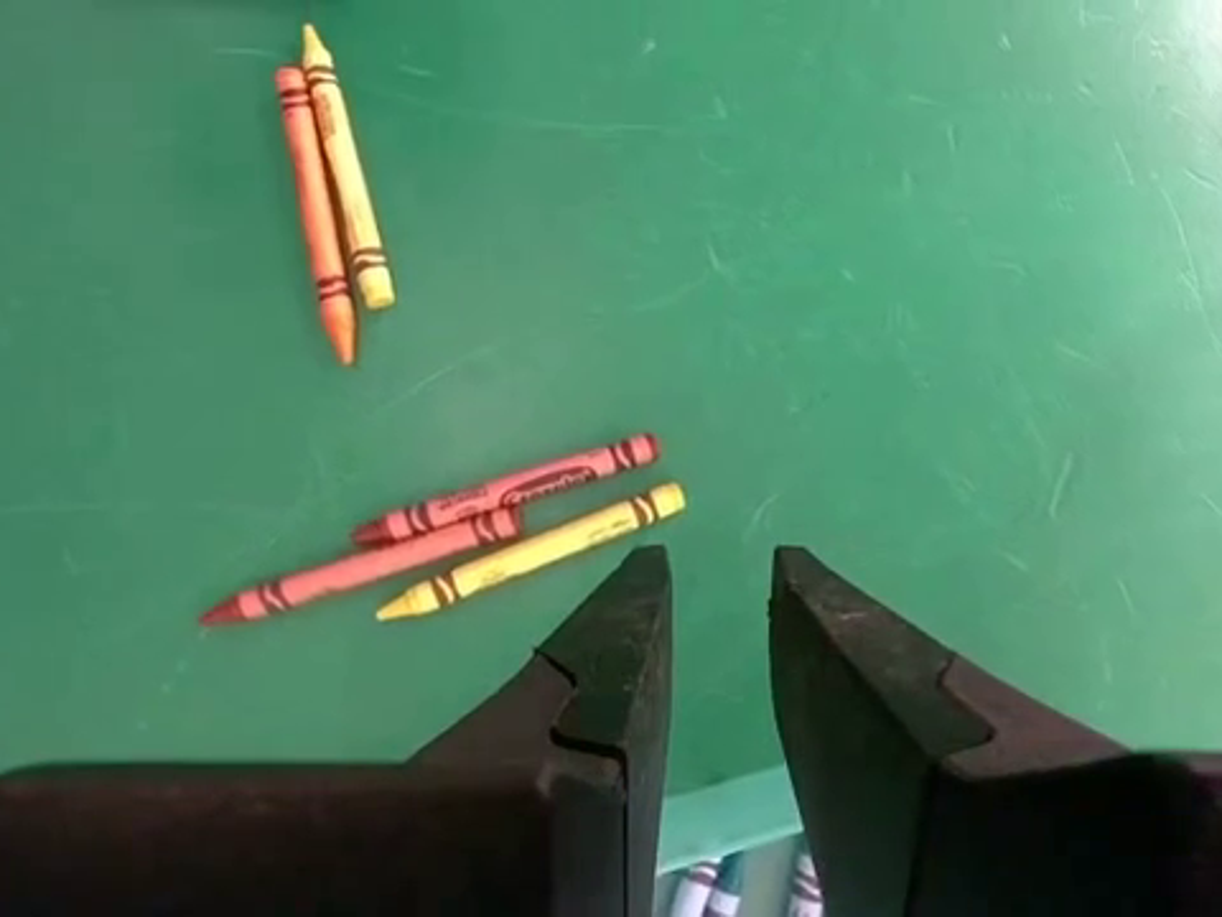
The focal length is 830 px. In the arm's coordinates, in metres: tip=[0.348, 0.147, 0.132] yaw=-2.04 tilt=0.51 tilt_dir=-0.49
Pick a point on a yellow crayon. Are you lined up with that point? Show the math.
Yellow crayon: at (642, 510)
Spot straight below the gripper: (687, 584)
Gap right in the picture ≈ -0.013 m
Gap up in the picture ≈ 0.021 m
Picture right, in the arm's axes = (cos(yaw), sin(yaw)) = (cos(-2.04), sin(-2.04)) = (-0.452, -0.892)
Picture up, in the arm's axes = (-sin(yaw), cos(yaw)) = (0.892, -0.452)
Move = gap right × picture right + gap up × picture up = -0.013 × (-0.452, -0.892) + 0.021 × (0.892, -0.452) = (0.025, 0.002) m
Goal = tip + move = (0.348, 0.147) + (0.025, 0.002) = (0.373, 0.149) m
Distance to move = √(0.025² + 0.002²) = 0.025 m
Lined up (within 0.02 m)? 0.025 ≥ 0.02, so no
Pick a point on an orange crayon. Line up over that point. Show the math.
Orange crayon: at (291, 77)
Spot straight below the gripper: (687, 584)
Gap right in the picture ≈ -0.121 m
Gap up in the picture ≈ 0.150 m
Picture right, in the arm's axes = (cos(yaw), sin(yaw)) = (cos(-2.04), sin(-2.04)) = (-0.452, -0.892)
Picture up, in the arm's axes = (-sin(yaw), cos(yaw)) = (0.892, -0.452)
Move = gap right × picture right + gap up × picture up = -0.121 × (-0.452, -0.892) + 0.150 × (0.892, -0.452) = (0.188, 0.040) m
Goal = tip + move = (0.348, 0.147) + (0.188, 0.040) = (0.536, 0.187) m
Distance to move = √(0.188² + 0.040²) = 0.192 m
Lined up already (within 0.02 m)? 0.192 ≥ 0.02, so no
